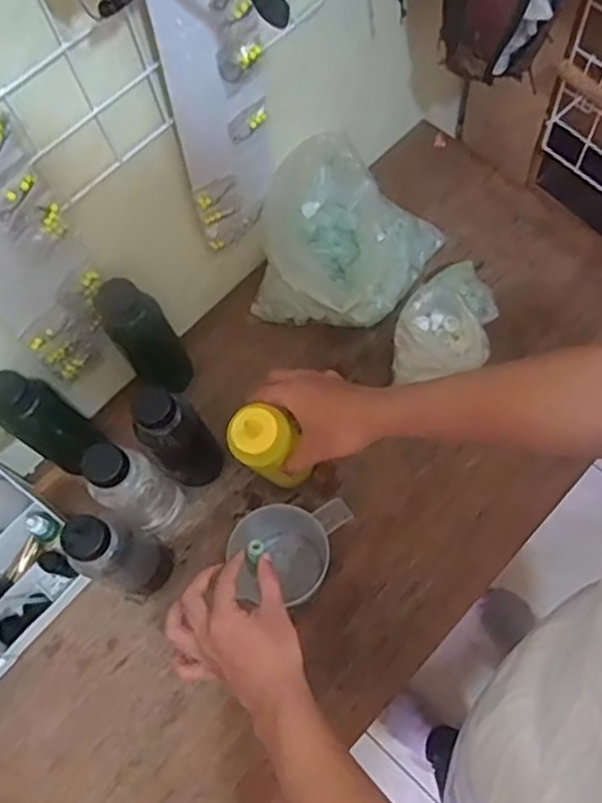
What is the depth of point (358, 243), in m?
0.732
